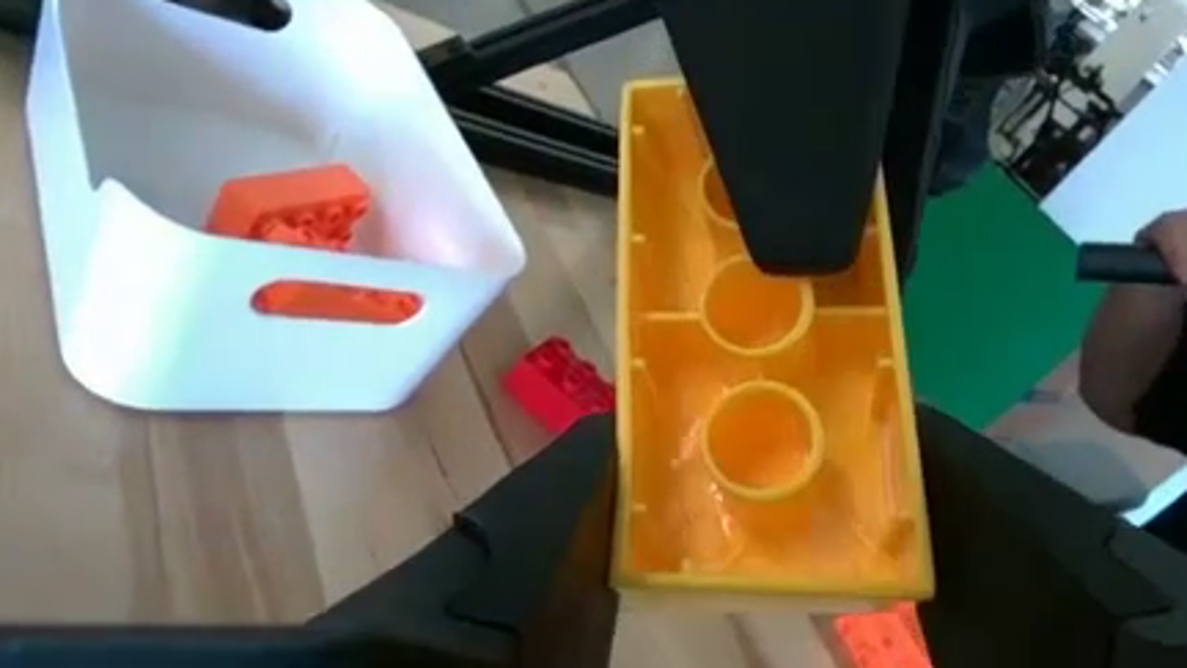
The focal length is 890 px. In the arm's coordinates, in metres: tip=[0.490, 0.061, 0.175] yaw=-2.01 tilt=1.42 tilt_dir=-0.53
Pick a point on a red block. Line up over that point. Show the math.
Red block: pixel (553, 380)
Going straight down, the gripper lands at: (767, 457)
Error right in the picture ≈ 0.023 m, after correcting for the viewing angle (in raw pixels, the point is left of the landing spot)
Error up in the picture ≈ 0.244 m
Picture right, in the arm's axes = (cos(yaw), sin(yaw)) = (cos(-2.01), sin(-2.01)) = (-0.425, -0.905)
Picture up, in the arm's axes = (-sin(yaw), cos(yaw)) = (0.905, -0.425)
Move = error right × picture right + error up × picture up = 0.023 × (-0.425, -0.905) + 0.244 × (0.905, -0.425) = (0.211, -0.125) m
Goal = tip + move = (0.490, 0.061) + (0.211, -0.125) = (0.701, -0.064) m
Distance to move = √(0.211² + (-0.125)²) = 0.245 m
Lined up already (within 0.02 m)? 0.245 ≥ 0.02, so no
